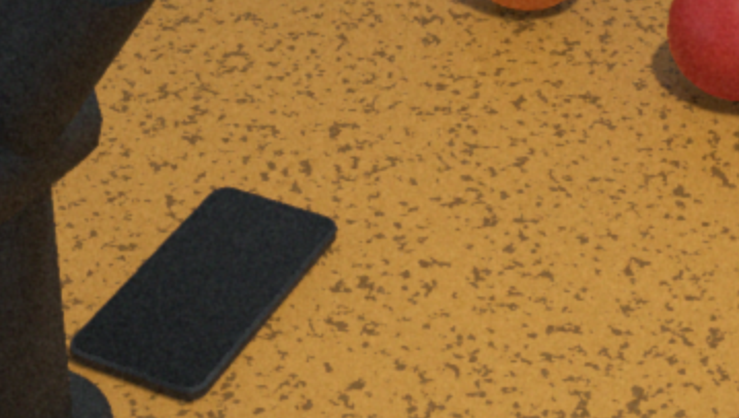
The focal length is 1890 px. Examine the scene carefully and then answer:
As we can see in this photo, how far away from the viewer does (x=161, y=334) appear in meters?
0.873

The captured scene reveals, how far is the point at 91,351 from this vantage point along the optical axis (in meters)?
0.862

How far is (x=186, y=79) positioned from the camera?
1.068 m

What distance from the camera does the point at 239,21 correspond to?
1.121 metres

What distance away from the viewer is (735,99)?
1.044 m

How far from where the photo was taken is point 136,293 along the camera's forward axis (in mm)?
897

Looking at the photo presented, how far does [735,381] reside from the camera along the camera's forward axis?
87.0cm
